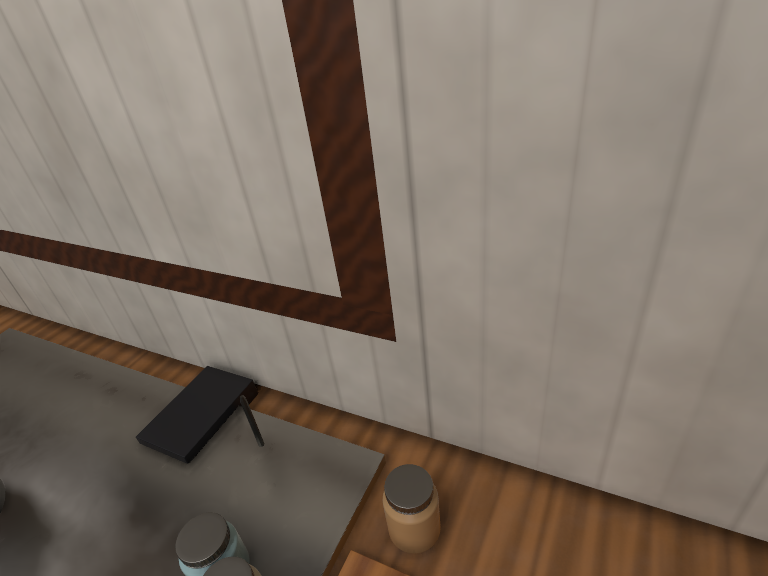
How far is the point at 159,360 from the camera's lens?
4.151ft

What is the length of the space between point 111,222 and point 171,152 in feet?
0.992

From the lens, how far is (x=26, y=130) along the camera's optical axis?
3.081 ft

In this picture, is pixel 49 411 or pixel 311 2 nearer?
pixel 311 2

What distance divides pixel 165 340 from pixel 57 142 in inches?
19.71

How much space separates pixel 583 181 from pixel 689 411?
0.367 m

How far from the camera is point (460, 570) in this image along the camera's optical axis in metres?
0.766

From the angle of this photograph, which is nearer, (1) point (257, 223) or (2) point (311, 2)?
(2) point (311, 2)

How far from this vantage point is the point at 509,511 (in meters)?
0.835

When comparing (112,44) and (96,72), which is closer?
(112,44)

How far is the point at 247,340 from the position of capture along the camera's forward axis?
103.3 cm

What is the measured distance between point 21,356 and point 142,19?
1059mm

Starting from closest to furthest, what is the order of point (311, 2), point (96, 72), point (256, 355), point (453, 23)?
1. point (453, 23)
2. point (311, 2)
3. point (96, 72)
4. point (256, 355)

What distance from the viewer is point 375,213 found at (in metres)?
0.692

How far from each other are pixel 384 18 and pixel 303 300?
492 mm

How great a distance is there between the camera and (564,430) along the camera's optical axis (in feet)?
2.560

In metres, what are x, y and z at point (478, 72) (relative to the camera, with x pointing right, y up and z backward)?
(0.103, 0.235, -0.523)

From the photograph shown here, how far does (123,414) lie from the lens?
1083 millimetres

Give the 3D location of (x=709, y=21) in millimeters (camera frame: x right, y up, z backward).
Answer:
(284, 232, -418)

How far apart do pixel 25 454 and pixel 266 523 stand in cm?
59.0

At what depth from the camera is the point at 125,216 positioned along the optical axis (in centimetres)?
96.3

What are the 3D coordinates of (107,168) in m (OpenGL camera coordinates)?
(-0.518, 0.224, -0.898)

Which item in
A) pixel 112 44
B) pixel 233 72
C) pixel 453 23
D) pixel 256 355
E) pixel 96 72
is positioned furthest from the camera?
pixel 256 355
